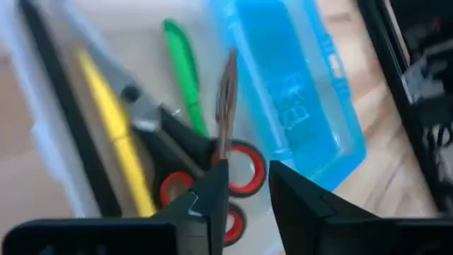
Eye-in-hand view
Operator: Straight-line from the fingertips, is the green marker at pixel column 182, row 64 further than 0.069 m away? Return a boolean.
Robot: true
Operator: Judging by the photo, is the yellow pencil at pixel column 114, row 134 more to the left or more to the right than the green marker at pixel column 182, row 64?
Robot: left
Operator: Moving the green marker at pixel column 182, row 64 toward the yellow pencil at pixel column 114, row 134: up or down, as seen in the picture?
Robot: down
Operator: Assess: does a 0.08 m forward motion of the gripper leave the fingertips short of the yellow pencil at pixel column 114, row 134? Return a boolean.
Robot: false
